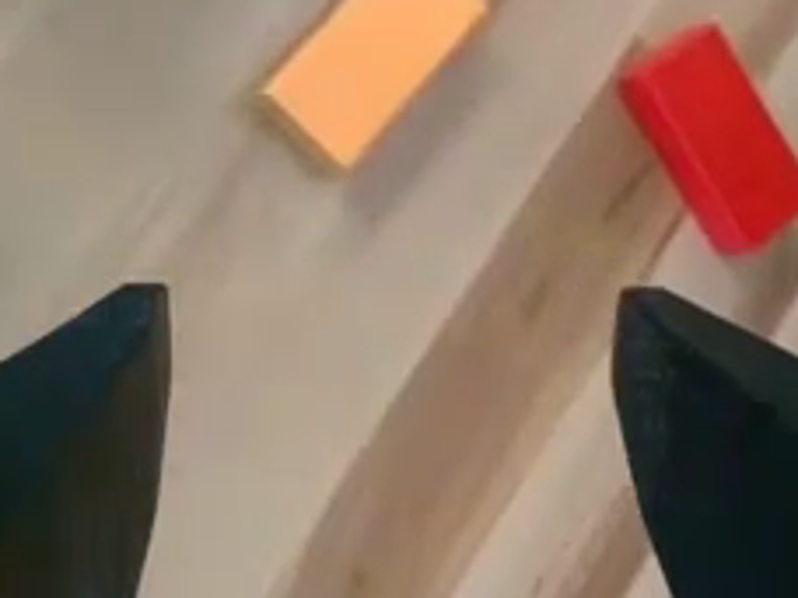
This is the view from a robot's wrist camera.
Tap the red block @ (712, 138) on its side nearest the orange block @ (376, 50). Does it scoot right or left as the camera sees it? Format: JSON
=> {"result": "right"}
In the horizontal range covered by the orange block @ (376, 50) and the red block @ (712, 138), is the red block @ (712, 138) at the right or left end? Format: JSON
=> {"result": "right"}
